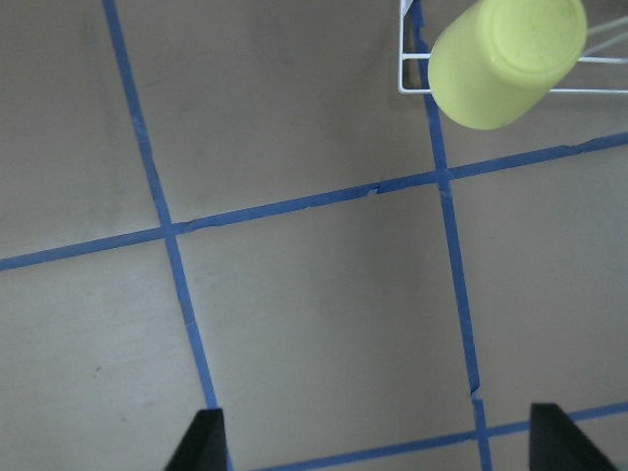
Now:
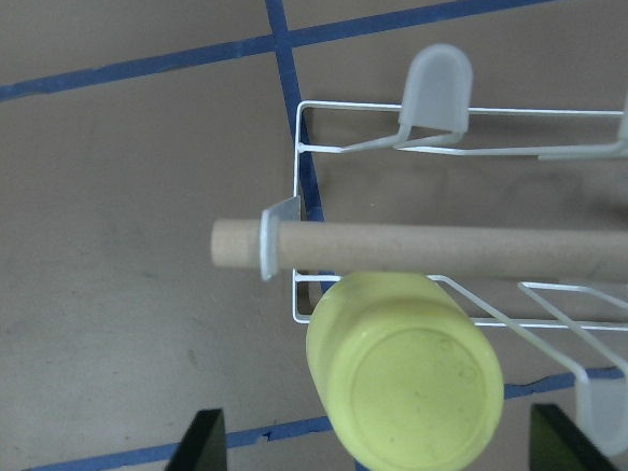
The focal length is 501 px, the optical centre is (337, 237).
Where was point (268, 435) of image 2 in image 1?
[377, 189]
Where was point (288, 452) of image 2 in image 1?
[392, 202]
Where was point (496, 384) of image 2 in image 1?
[582, 21]
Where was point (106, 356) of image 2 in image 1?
[253, 127]
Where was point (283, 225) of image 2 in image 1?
out of view
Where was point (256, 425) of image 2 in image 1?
[367, 181]
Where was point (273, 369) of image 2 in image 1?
[381, 135]
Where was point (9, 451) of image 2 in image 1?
[180, 206]
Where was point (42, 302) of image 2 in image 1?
[204, 85]
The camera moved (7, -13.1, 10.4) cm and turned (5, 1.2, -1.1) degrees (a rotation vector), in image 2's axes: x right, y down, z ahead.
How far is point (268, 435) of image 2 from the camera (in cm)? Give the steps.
Same point in image 1: (377, 189)
Lens distortion: small
With the camera's turn undone = (377, 189) rotated by (-5, -1.2, 1.1) degrees = (367, 234)
Shift in y = 234 - 435 = -201 px
Pixels from centre = 234 - 237 = -3 px
Depth = (focal length * move down - pixels from centre * move ahead) / shift = (501 * (-13.1) - (-3) * 10.4) / (-201) = (-6563.1 - (-31.2)) / (-201) = -6531.9 / (-201) = 32.5 cm
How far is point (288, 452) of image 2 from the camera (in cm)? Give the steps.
Same point in image 1: (392, 202)
Lens distortion: small
With the camera's turn undone = (392, 202) rotated by (-5, -1.2, 1.1) degrees = (382, 247)
Shift in y = 247 - 452 = -205 px
Pixels from centre = 247 - 237 = 10 px
Depth = (focal length * move down - pixels from centre * move ahead) / shift = (501 * (-13.1) - 10 * 10.4) / (-205) = (-6563.1 - 104) / (-205) = -6667.1 / (-205) = 32.5 cm
